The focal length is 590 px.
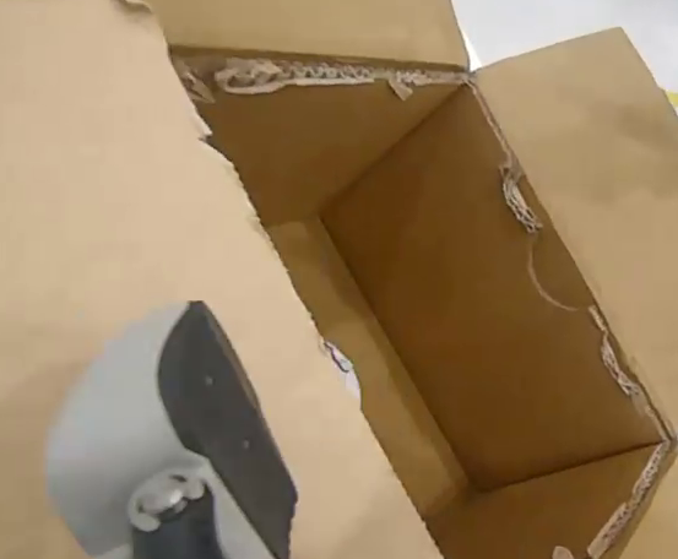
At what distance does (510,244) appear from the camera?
0.322m

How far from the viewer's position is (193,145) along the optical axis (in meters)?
0.184

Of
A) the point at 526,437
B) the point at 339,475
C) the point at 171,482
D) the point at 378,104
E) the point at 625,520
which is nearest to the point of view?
the point at 171,482

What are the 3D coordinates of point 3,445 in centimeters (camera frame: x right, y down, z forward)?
(-6.6, 3.3, 13.4)

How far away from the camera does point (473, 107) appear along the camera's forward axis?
317 mm

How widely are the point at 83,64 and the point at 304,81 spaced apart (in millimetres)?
91

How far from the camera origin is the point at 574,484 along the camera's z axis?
0.968 ft

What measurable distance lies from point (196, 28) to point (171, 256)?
98 mm

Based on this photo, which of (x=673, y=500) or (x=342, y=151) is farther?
(x=342, y=151)

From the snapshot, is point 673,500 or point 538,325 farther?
point 538,325

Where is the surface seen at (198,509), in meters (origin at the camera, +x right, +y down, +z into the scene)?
(-0.018, 0.030, 0.082)

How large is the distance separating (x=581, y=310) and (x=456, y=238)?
0.088m

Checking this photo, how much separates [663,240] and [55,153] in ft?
0.980

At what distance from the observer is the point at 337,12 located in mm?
264

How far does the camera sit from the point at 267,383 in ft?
0.481

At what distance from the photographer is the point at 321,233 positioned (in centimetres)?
42.3

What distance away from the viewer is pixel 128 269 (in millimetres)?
157

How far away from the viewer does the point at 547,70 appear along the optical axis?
0.335m

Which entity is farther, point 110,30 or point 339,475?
point 110,30

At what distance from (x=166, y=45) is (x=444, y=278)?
21.3cm

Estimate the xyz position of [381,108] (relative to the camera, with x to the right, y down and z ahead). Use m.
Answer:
(0.021, -0.086, 0.304)

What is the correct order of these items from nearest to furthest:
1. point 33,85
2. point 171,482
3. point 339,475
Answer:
point 171,482, point 339,475, point 33,85

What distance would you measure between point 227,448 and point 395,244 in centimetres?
29.8
